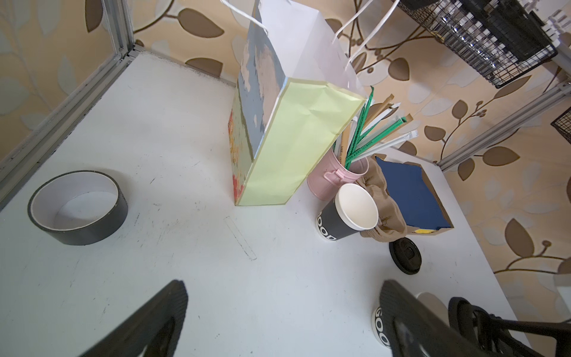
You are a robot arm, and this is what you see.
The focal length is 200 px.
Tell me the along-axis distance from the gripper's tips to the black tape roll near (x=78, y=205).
~19.0 cm
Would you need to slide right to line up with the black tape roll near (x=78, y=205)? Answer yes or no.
no
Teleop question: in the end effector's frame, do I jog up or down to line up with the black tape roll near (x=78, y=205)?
down
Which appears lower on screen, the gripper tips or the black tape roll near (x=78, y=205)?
the gripper tips
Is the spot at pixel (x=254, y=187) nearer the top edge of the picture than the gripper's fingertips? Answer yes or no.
yes
